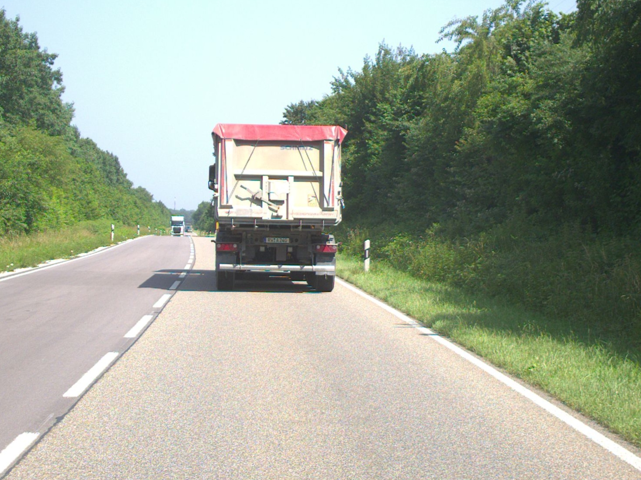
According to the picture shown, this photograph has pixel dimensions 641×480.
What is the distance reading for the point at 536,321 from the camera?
2124cm

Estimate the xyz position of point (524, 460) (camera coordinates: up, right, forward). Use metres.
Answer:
(-1.40, 1.31, 9.62)

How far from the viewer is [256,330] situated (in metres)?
19.9

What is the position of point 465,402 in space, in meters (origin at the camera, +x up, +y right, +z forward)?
(-1.35, 1.21, 12.52)

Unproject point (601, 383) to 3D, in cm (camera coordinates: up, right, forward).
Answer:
(-127, 250, 1342)

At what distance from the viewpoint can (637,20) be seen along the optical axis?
25.2m

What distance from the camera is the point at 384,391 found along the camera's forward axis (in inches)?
527

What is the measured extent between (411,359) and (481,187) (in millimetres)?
30172

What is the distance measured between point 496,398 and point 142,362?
4.14 m

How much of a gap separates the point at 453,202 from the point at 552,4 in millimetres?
7483

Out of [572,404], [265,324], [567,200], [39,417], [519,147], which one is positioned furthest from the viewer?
[519,147]

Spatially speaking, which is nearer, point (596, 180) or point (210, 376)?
point (210, 376)

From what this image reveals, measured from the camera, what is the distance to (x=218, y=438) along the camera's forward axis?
1040 cm

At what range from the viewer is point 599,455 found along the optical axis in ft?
32.4

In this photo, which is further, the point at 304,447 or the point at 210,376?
the point at 210,376

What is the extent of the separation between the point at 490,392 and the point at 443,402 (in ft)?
3.24

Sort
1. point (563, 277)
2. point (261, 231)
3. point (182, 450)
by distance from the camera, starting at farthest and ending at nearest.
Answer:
1. point (261, 231)
2. point (563, 277)
3. point (182, 450)

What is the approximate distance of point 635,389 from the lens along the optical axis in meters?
12.8

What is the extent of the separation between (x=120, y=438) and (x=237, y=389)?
297cm

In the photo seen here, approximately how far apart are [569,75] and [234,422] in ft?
73.1

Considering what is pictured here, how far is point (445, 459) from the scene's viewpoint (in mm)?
9573

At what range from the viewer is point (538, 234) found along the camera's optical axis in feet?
109

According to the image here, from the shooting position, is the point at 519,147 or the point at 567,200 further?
the point at 519,147
